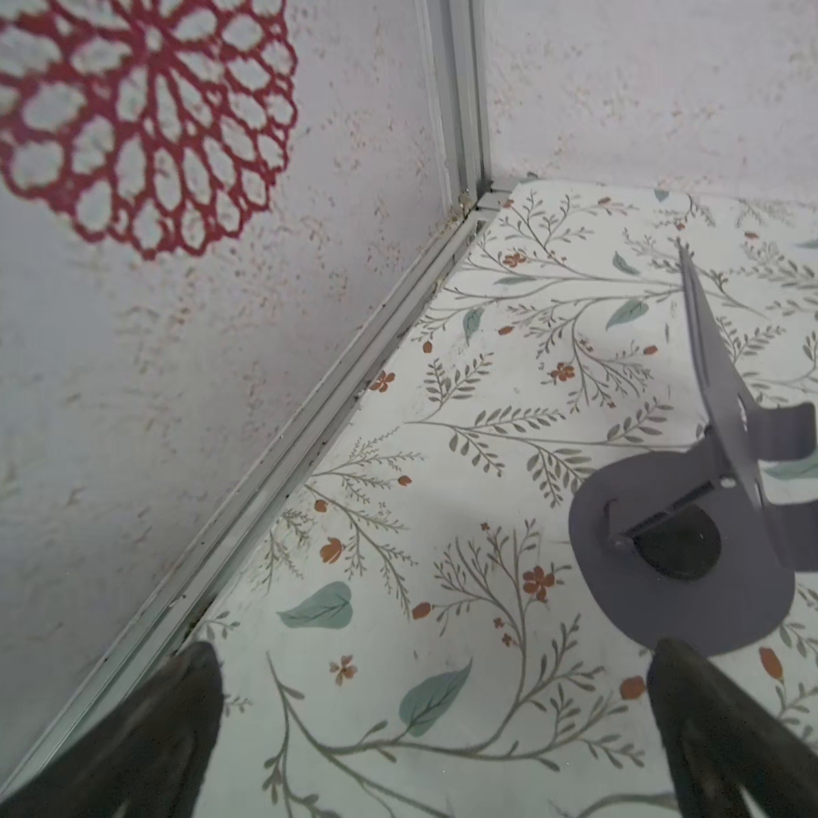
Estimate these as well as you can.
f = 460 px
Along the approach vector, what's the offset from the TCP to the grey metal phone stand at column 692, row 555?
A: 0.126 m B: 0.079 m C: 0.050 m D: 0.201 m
B
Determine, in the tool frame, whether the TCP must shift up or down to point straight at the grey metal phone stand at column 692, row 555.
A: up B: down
B
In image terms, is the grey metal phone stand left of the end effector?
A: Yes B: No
B
